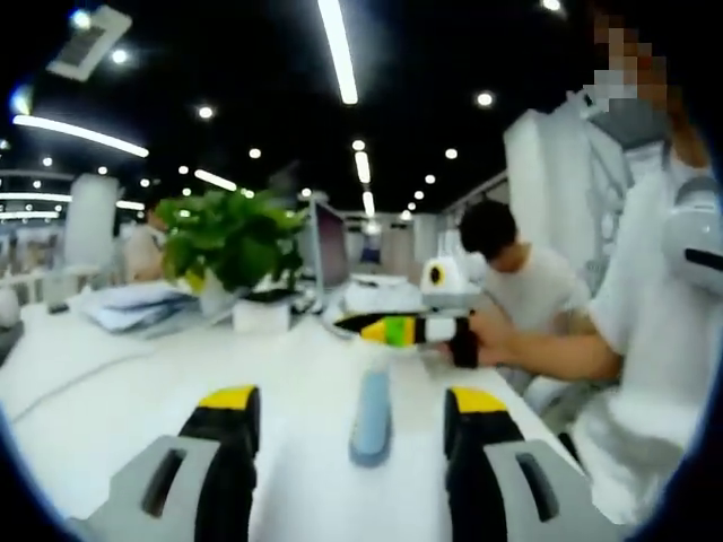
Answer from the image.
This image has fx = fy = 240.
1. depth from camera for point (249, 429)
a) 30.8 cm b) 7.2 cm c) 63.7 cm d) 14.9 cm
b
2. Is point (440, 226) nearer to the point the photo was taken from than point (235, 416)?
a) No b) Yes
a
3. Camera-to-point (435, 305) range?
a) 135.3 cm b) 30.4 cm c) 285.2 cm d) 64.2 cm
b
